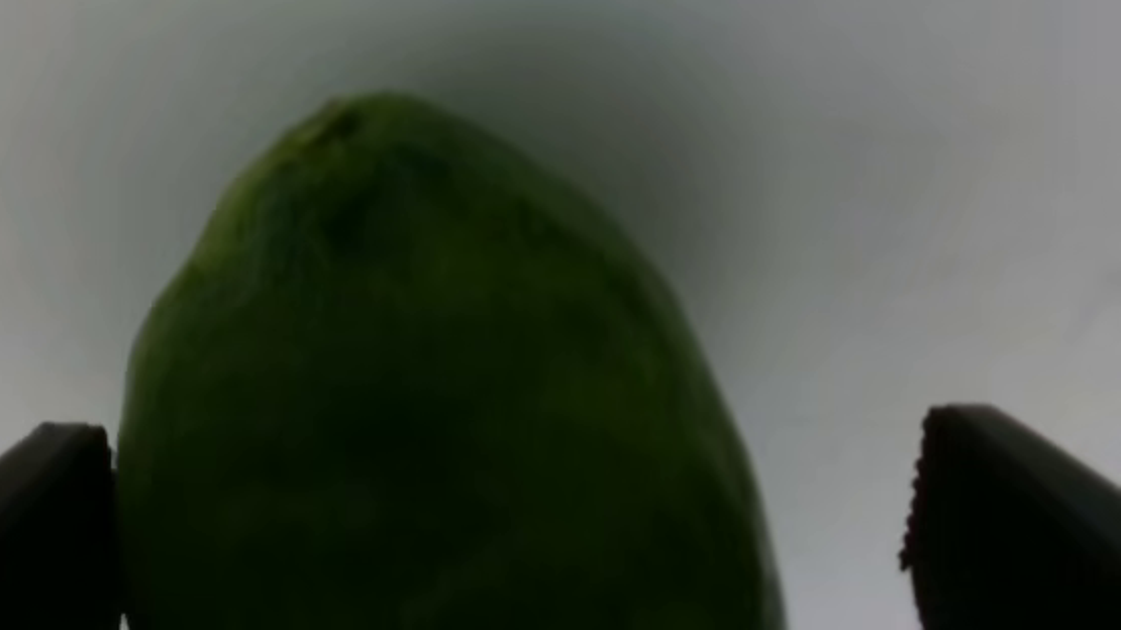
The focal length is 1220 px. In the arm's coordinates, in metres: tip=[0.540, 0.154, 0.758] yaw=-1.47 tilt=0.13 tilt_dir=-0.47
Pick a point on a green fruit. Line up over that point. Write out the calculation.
Green fruit: pixel (423, 402)
Where the gripper would land: (517, 451)
Error right in the image: about -0.009 m
Error up in the image: about 0.017 m
Image right, in the arm's axes = (cos(yaw), sin(yaw)) = (cos(-1.47), sin(-1.47)) = (0.101, -0.995)
Image up, in the arm's axes = (-sin(yaw), cos(yaw)) = (0.995, 0.101)
Move = error right * image right + error up * image up = -0.009 * (0.101, -0.995) + 0.017 * (0.995, 0.101) = (0.016, 0.011) m
Target = tip + move = (0.540, 0.154) + (0.016, 0.011) = (0.556, 0.165) m
Distance to move = sqrt(0.016^2 + 0.011^2) = 0.019 m
Lined up to begin with (within 0.02 m)? 0.019 < 0.02, so yes
